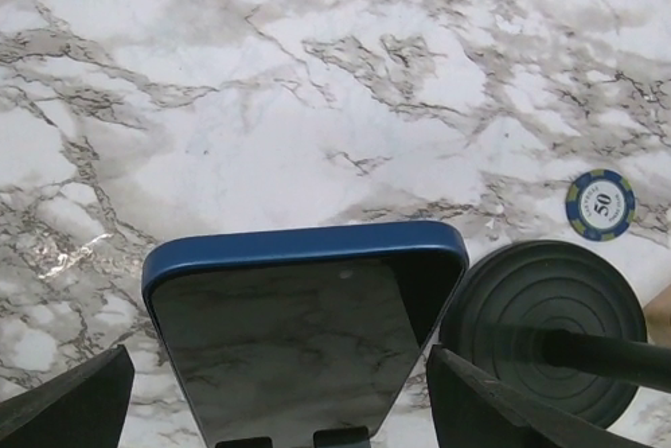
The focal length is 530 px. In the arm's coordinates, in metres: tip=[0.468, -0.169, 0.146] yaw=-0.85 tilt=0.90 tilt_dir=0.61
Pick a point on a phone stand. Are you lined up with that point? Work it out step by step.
Phone stand: at (543, 314)
Spot straight below the gripper: (278, 363)
Gap right in the picture ~ 0.146 m
Gap up in the picture ~ 0.012 m
Picture right, in the arm's axes = (cos(yaw), sin(yaw)) = (cos(-0.85), sin(-0.85)) = (0.660, -0.751)
Picture up, in the arm's axes = (-sin(yaw), cos(yaw)) = (0.751, 0.660)
Move = gap right * picture right + gap up * picture up = 0.146 * (0.660, -0.751) + 0.012 * (0.751, 0.660) = (0.105, -0.102) m
New position = tip + move = (0.468, -0.169) + (0.105, -0.102) = (0.573, -0.271) m
Length of the move = sqrt(0.105**2 + (-0.102)**2) = 0.146 m
Lined up (within 0.02 m)? 0.146 >= 0.02, so no
